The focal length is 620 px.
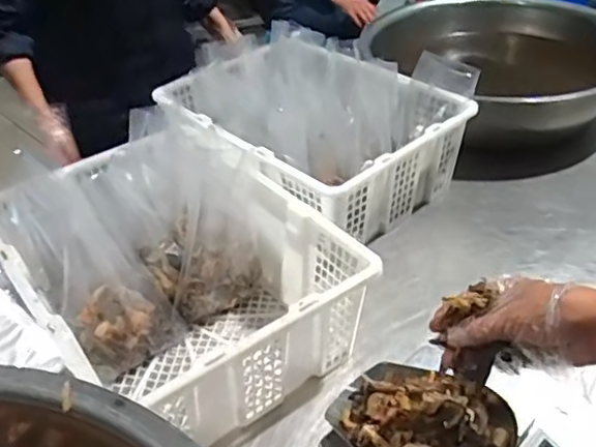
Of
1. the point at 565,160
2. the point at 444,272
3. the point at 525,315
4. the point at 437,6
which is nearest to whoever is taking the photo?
the point at 525,315

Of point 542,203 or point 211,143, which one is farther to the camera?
point 542,203

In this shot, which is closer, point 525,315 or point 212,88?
point 525,315

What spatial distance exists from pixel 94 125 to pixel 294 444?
3.279 ft

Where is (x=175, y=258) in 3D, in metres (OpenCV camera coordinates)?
(-0.180, 0.051, 0.910)

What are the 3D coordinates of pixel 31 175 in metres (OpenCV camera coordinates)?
(-0.375, -0.068, 0.872)

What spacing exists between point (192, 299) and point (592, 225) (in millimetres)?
666

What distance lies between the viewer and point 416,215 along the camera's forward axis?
106.6cm

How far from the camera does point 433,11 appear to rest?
148.5 cm

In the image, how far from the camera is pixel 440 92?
1.075 meters

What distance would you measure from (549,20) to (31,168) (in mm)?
1209

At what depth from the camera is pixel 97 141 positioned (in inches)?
58.01

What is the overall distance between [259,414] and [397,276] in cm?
32.0

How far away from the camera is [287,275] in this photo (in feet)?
2.932

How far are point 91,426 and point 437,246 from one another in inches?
24.31

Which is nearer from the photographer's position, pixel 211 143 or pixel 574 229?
pixel 211 143

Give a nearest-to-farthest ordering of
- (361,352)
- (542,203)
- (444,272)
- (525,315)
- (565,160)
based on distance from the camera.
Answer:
(525,315)
(361,352)
(444,272)
(542,203)
(565,160)

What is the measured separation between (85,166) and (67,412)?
1.671 feet

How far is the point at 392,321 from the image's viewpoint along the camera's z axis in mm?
881

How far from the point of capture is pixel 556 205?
3.519 ft

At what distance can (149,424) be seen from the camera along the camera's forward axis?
547 mm

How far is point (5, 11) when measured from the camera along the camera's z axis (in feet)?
4.265

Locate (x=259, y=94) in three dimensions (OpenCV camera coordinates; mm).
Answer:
(-68, -227, 1090)
